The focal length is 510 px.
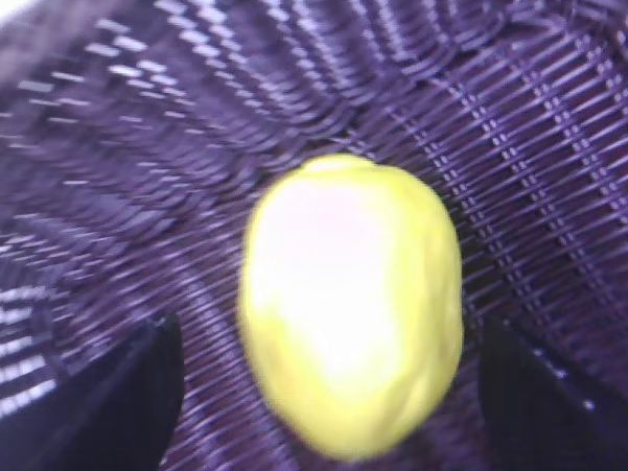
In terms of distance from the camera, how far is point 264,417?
198 mm

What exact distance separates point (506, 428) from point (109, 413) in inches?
2.95

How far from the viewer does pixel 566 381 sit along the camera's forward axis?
0.288 ft

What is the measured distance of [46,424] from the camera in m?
0.075

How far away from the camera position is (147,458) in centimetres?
10.3

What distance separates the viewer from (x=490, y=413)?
0.369 feet

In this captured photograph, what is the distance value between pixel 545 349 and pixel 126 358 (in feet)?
0.260

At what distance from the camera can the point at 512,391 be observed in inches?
3.98

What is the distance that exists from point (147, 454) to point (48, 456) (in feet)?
0.125

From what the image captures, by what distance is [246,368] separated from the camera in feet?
0.663

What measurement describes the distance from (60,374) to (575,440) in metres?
0.193

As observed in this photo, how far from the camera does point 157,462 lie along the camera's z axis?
0.108m

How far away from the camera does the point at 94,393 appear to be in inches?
3.33

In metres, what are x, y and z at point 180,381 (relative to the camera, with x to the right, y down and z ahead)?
(-0.031, 0.033, 0.120)

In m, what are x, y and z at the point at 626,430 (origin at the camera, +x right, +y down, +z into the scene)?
(0.044, 0.028, 0.073)

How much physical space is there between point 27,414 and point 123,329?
13.7 centimetres

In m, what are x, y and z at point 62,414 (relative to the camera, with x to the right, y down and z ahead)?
(-0.037, 0.026, 0.078)
